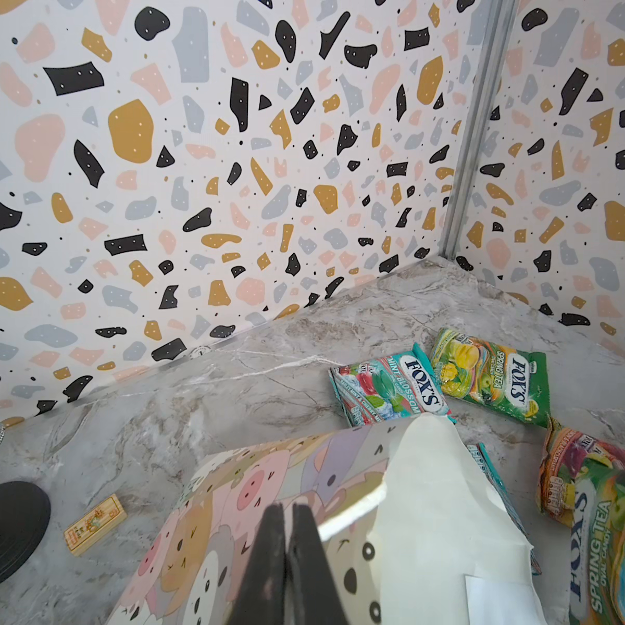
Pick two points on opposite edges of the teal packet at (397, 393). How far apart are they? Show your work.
Real span ≈ 14.1 cm
Edges: (344, 409), (436, 382)
Apparent span = √((436 − 344)² + (409 − 382)²) = 96 px
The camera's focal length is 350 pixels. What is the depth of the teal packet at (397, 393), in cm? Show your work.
Depth = focal length × real span / apparent span = 350 × 14.1 / 96 = 51.4 cm
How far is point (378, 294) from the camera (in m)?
0.712
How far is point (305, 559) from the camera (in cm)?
7.3
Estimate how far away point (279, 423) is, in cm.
49.9
